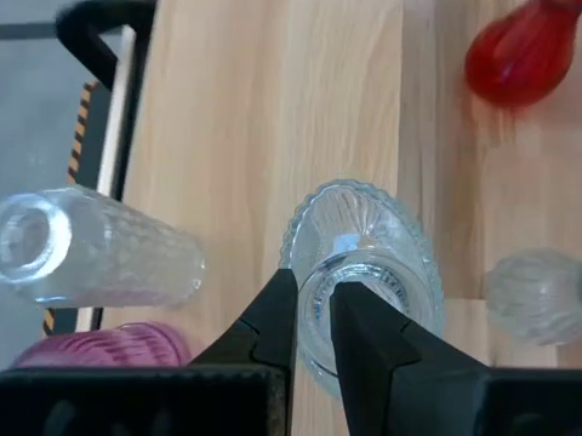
### What's the distance from my viewpoint to the point at (102, 97)?
The point at (102, 97) sits about 1352 mm away.

### Give the 3D distance separating the point at (221, 322) and the point at (102, 97).
Just about 1346 mm.

### What is the depth value of the point at (112, 190)?
Roughly 321 mm.

### ok so the point at (51, 144) and the point at (221, 322), which one is further away from the camera in this shot
It would be the point at (51, 144).

